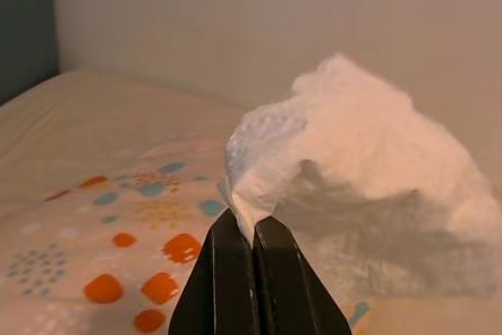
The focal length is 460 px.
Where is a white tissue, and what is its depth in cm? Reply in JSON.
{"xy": [391, 212], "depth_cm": 12.1}
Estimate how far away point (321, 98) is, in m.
0.124
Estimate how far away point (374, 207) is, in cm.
11.8
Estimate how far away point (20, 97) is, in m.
0.898
